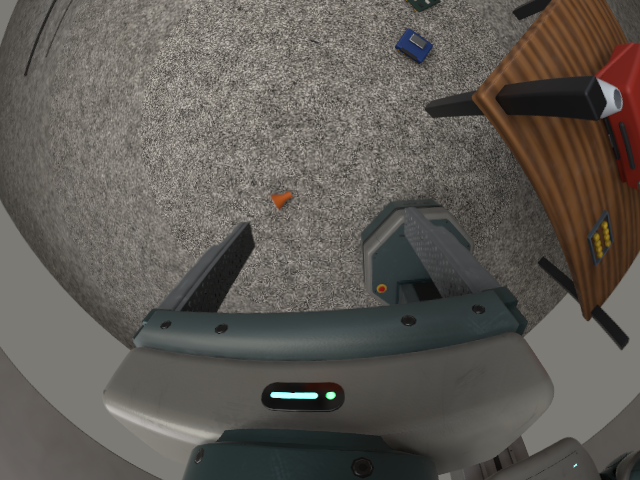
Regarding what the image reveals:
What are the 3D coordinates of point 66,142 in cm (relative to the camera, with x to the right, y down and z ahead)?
(-195.7, -75.3, 113.7)

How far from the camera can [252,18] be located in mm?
888

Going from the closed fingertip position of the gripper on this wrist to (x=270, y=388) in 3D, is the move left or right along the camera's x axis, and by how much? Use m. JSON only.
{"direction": "left", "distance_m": 0.018}

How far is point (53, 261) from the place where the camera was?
64.35 inches

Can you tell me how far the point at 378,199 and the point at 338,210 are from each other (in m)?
0.21

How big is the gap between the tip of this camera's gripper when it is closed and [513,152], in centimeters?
52.3

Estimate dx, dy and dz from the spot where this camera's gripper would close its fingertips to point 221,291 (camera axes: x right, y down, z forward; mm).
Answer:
(-67, 42, -62)

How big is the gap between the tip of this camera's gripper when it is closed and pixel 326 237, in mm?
1156

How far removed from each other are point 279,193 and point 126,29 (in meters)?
1.53

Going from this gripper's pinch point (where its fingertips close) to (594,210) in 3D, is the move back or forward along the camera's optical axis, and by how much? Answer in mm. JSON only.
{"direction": "forward", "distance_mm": 217}

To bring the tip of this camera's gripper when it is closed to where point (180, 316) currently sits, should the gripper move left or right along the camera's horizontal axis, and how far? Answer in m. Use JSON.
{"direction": "left", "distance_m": 0.058}

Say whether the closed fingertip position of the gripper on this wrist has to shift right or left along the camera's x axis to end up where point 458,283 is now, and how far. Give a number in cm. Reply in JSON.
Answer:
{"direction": "right", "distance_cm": 5.9}

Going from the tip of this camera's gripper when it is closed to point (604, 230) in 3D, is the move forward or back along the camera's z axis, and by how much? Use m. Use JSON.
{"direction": "forward", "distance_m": 0.223}

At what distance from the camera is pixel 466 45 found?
2.870ft

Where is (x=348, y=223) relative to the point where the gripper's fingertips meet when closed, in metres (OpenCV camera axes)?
(0.144, -0.077, 1.116)

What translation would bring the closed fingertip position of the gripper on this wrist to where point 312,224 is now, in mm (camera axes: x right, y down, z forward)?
(-46, -72, 1129)

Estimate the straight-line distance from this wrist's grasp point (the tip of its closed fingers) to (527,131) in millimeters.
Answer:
522

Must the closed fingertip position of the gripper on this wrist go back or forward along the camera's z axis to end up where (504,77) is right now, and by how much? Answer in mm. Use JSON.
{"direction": "forward", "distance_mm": 131}

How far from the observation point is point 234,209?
132.1 centimetres

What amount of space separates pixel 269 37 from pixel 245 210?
924mm
